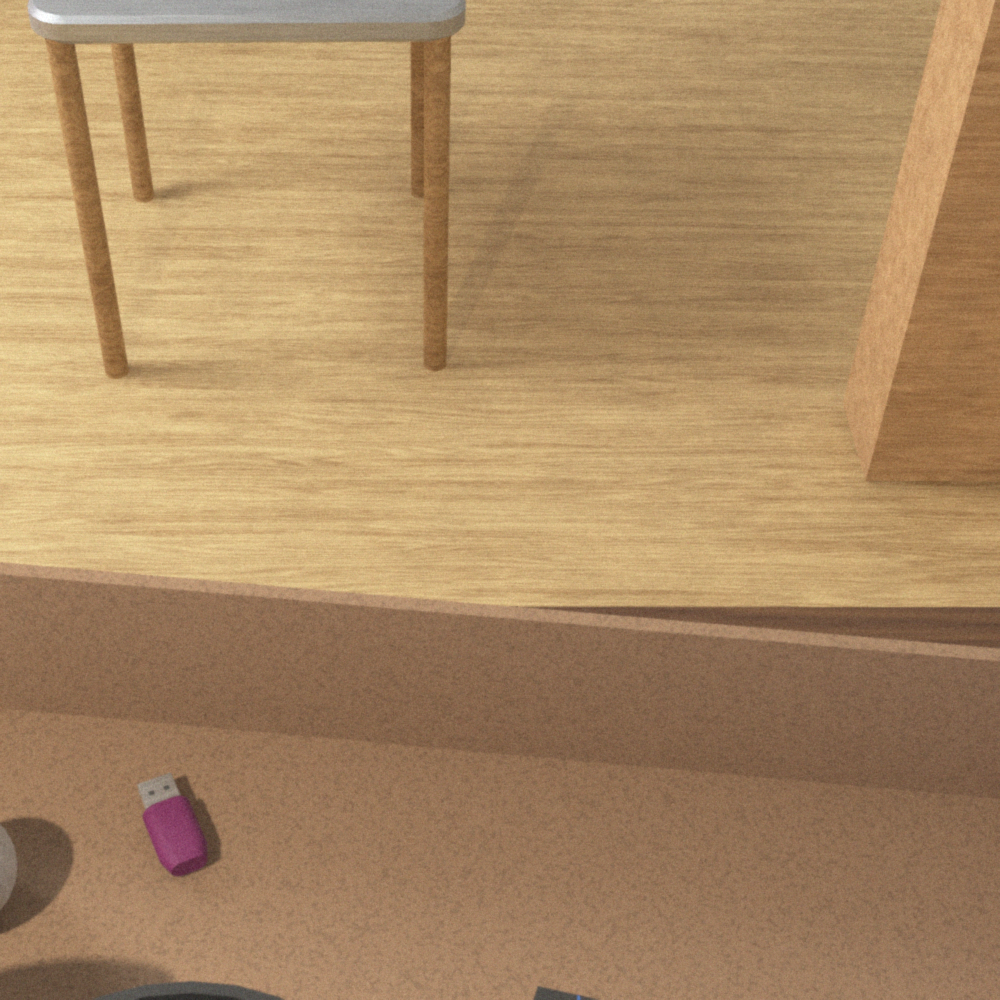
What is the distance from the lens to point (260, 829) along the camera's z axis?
527 millimetres

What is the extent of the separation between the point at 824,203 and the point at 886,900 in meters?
1.779

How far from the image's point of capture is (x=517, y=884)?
0.515 meters

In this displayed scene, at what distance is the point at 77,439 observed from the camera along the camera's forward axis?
1.764 m

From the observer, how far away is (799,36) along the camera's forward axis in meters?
2.536

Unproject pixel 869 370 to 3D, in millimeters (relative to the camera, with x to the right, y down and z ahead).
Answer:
(415, -145, 1740)

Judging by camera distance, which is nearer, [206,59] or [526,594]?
[526,594]

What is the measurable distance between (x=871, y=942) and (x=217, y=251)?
1.680 meters

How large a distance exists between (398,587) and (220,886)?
1.105 meters

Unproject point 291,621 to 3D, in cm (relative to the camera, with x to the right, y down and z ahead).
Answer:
(-6.9, 4.0, 51.4)

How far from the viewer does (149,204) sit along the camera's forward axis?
211.4 cm

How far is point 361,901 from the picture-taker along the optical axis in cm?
50.8

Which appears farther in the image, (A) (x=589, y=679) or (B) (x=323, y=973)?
(A) (x=589, y=679)

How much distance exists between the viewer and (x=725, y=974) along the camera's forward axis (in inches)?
19.44

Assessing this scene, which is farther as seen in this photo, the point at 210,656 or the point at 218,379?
the point at 218,379

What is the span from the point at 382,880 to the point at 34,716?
144 millimetres

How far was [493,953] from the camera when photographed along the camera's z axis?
496 millimetres
